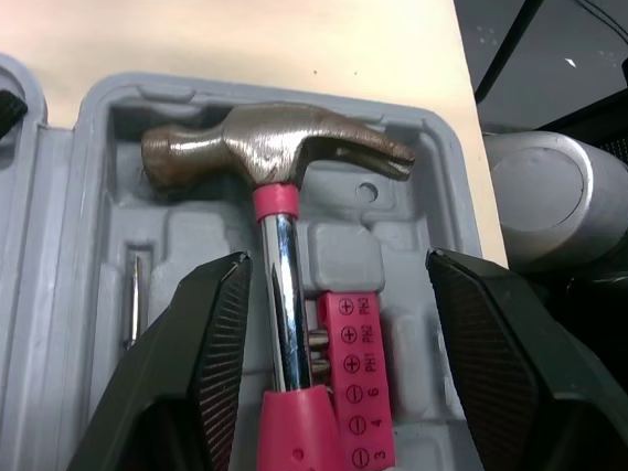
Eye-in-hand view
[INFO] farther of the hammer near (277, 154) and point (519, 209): point (519, 209)
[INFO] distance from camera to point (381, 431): 0.11 meters
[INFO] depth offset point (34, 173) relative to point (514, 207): -0.16 meters
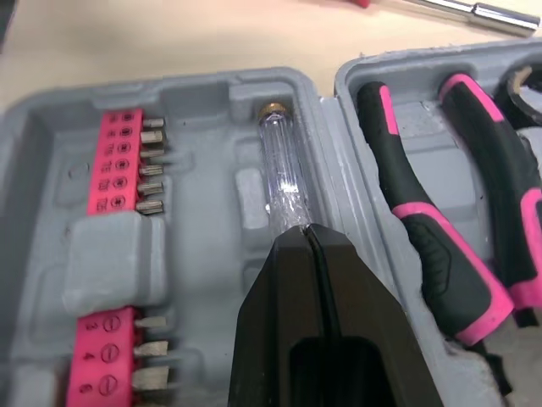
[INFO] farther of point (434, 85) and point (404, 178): point (434, 85)
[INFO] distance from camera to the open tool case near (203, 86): 0.13 meters
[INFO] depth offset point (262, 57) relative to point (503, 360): 0.08 meters
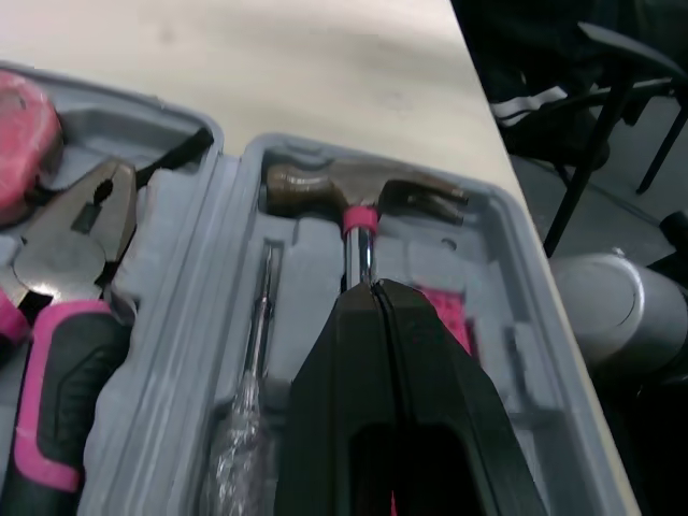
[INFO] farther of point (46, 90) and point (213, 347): point (46, 90)
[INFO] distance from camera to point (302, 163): 0.17 meters
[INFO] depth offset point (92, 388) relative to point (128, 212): -0.04 meters
